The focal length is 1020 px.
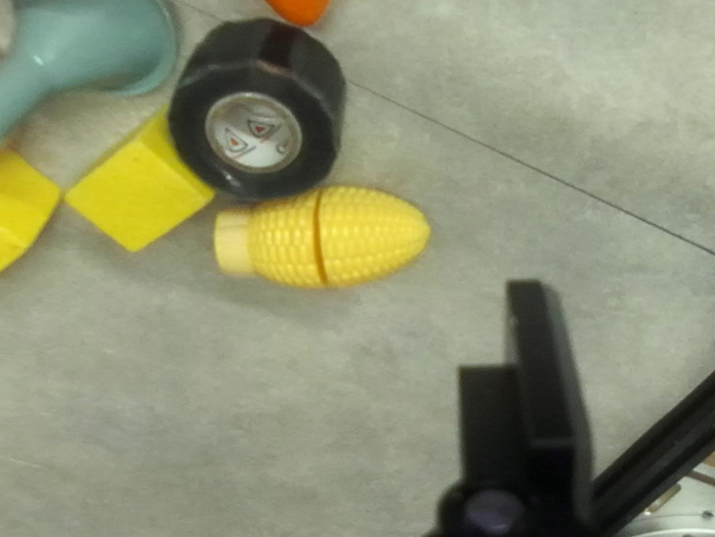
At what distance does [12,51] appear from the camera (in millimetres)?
334

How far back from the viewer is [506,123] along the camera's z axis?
36.3 cm

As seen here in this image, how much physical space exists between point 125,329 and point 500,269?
167 millimetres

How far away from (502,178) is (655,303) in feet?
0.301

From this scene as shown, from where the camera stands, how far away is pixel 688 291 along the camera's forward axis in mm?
406

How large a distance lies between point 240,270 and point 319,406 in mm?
113

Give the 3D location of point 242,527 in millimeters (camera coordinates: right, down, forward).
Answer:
(-60, 139, 551)

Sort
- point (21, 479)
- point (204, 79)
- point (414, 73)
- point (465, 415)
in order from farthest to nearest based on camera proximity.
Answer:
point (21, 479) > point (414, 73) > point (204, 79) > point (465, 415)

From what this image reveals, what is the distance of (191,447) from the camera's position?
1.669 ft

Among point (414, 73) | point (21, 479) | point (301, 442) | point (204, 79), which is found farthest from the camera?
point (21, 479)

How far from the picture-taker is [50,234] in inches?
16.67

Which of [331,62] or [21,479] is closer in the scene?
[331,62]

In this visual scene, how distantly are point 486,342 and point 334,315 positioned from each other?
0.219 feet

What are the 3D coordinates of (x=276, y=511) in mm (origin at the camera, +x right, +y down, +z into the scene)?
(-41, 128, 538)

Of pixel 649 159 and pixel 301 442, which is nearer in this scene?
pixel 649 159

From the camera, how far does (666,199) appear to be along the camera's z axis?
37.7 centimetres

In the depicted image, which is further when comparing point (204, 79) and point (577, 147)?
point (577, 147)

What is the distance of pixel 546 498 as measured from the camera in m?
0.106

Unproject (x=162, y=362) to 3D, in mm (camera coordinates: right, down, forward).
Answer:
(-86, 43, 469)

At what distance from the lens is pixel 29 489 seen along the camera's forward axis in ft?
1.783

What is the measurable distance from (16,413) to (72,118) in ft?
0.599

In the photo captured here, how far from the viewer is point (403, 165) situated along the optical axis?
14.99 inches

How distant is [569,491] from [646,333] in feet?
1.086
